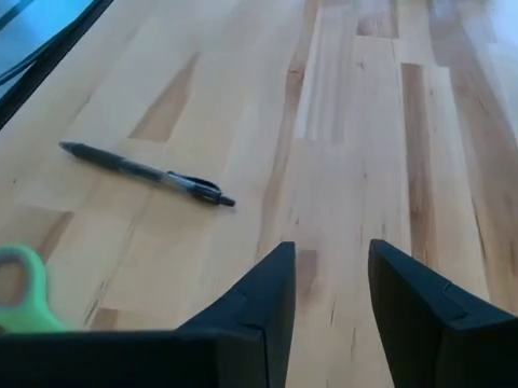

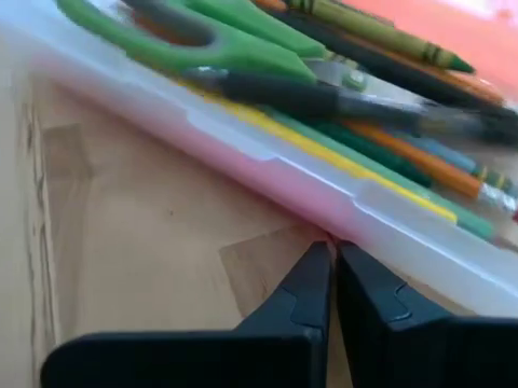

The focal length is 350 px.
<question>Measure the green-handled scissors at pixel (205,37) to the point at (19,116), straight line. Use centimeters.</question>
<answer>Roughly 7.8 centimeters</answer>
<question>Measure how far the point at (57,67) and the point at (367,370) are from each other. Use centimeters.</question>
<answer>Roughly 14.8 centimeters</answer>
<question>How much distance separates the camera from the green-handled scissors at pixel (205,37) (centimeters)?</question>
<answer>Roughly 13.6 centimeters</answer>
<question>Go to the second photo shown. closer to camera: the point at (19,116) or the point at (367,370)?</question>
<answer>The point at (367,370)</answer>
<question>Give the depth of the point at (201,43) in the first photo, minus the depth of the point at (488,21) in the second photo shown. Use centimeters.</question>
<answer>17.3 centimeters</answer>
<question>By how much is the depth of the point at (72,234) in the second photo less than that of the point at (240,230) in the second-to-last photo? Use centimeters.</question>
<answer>10.2 centimeters</answer>
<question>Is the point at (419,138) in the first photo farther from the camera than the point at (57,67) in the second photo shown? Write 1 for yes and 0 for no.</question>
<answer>1</answer>
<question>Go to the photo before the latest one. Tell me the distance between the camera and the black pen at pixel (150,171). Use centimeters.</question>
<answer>Roughly 25.4 centimeters</answer>
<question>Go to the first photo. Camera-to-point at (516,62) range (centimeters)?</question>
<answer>Roughly 31.0 centimeters</answer>
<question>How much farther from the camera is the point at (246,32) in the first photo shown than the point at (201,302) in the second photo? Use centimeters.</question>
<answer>24.7 centimeters</answer>
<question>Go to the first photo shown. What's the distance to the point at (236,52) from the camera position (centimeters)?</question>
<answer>Roughly 34.0 centimeters</answer>
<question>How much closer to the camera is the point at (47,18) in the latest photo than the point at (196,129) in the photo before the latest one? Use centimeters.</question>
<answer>14.1 centimeters</answer>
